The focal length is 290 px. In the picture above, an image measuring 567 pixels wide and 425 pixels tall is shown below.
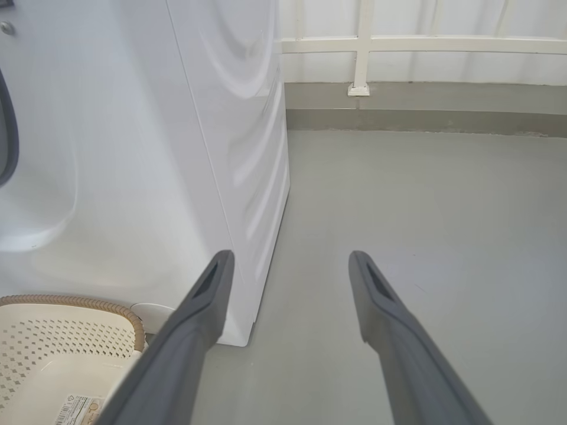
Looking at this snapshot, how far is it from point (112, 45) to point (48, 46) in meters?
0.042

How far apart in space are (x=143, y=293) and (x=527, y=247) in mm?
660

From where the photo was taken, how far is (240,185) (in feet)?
1.111

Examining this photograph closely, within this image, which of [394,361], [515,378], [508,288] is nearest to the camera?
[394,361]

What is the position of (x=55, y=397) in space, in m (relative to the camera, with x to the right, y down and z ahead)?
(-0.331, 0.269, 0.403)

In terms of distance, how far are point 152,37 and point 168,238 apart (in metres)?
0.161

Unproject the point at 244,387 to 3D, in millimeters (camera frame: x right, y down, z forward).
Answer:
(-54, 245, 401)

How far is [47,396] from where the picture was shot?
405mm

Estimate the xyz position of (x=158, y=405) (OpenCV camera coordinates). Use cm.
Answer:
(-2.3, 3.6, 5.3)

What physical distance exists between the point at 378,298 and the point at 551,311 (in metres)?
0.555

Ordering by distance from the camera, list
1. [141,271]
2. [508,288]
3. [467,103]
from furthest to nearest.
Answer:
[467,103], [508,288], [141,271]

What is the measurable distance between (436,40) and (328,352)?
908 mm

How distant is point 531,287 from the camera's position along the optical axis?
1.565 feet

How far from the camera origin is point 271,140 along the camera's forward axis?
0.474 metres

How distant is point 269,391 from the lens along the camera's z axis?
39.5 cm

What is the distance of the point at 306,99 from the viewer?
940 mm

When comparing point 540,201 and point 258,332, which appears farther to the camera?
point 540,201

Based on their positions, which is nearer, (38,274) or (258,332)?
(38,274)

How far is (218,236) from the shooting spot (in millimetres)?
290

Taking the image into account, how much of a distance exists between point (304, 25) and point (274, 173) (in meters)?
0.621

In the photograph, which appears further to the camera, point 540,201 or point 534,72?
point 534,72

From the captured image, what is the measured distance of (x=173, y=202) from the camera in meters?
0.227

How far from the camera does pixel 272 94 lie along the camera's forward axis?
46.0cm
